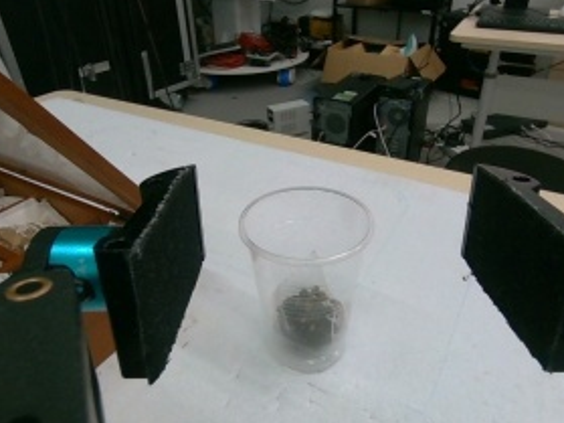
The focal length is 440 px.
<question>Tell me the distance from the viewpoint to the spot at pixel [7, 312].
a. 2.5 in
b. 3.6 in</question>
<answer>a</answer>
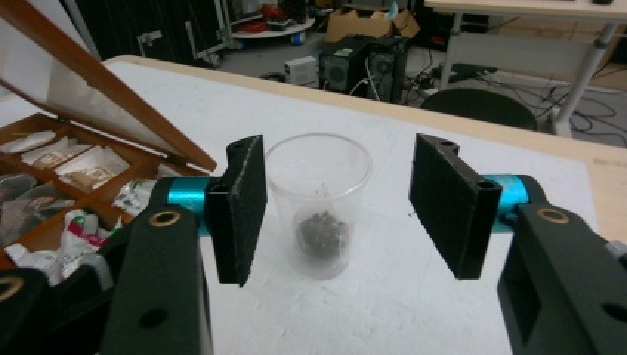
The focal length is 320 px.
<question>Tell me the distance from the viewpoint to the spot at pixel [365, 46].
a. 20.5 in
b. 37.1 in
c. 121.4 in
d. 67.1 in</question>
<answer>d</answer>
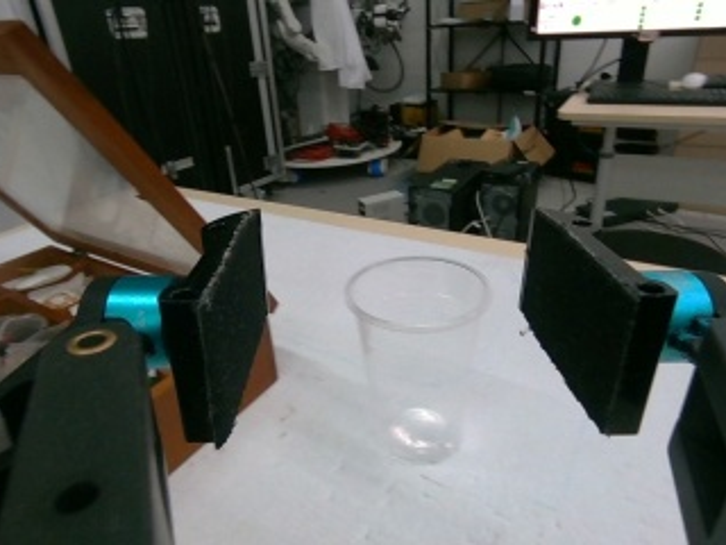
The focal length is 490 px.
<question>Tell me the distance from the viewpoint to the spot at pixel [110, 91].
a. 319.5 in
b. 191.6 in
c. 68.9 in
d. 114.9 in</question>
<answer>c</answer>
